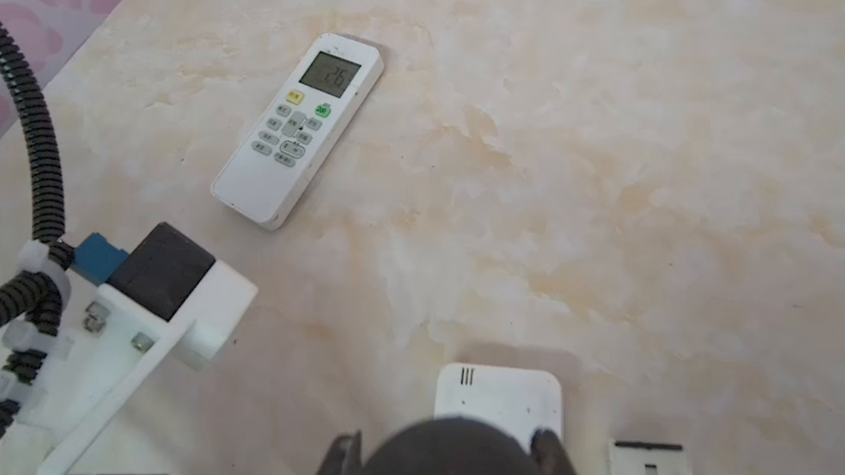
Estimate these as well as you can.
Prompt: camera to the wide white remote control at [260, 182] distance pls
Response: That's 12.4 in.

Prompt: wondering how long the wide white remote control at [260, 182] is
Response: Around 5.1 in long.

